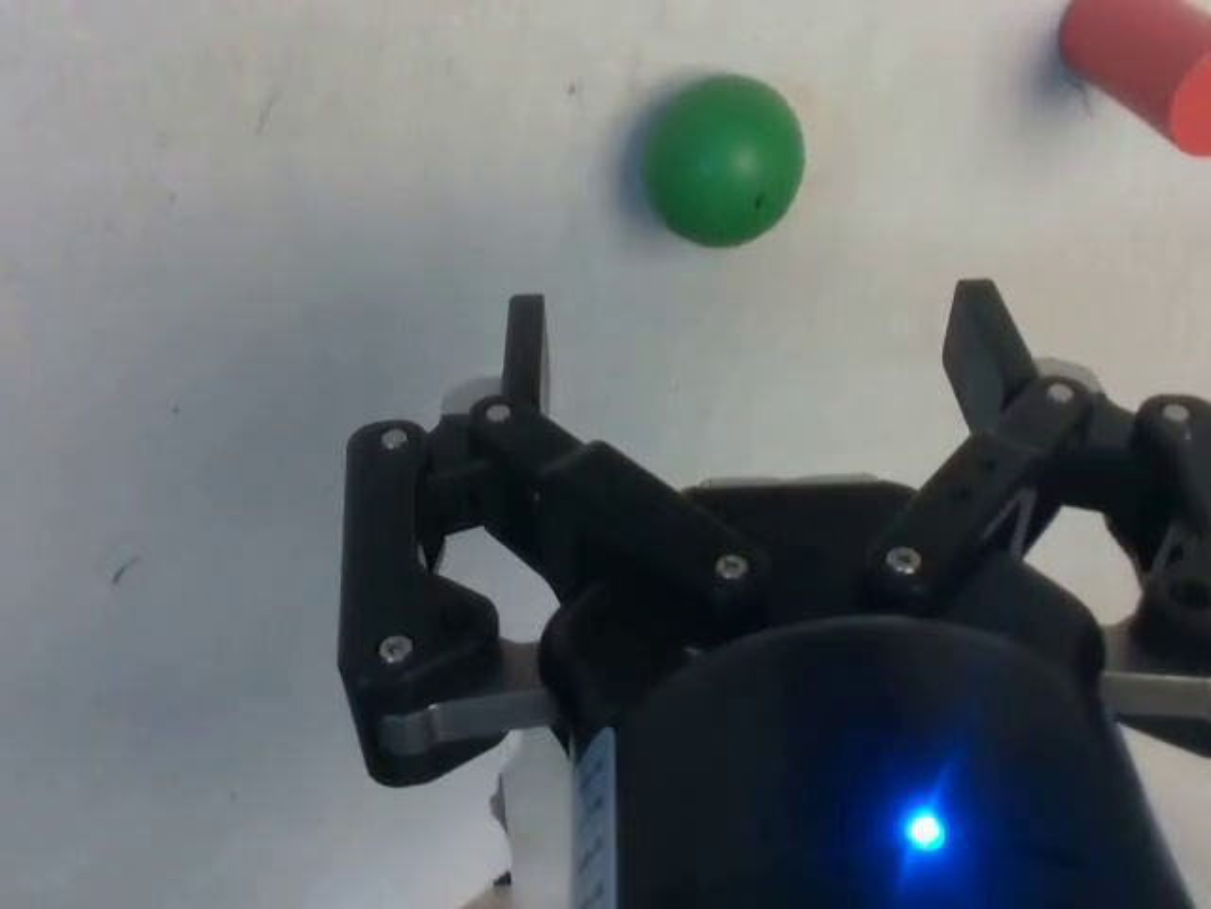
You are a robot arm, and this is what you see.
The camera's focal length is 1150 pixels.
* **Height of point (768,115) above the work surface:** 3.0 cm
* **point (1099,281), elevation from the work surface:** 0.0 cm
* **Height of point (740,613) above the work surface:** 21.8 cm
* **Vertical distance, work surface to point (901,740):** 24.4 cm
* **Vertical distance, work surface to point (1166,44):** 4.0 cm
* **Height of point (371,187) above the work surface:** 0.0 cm
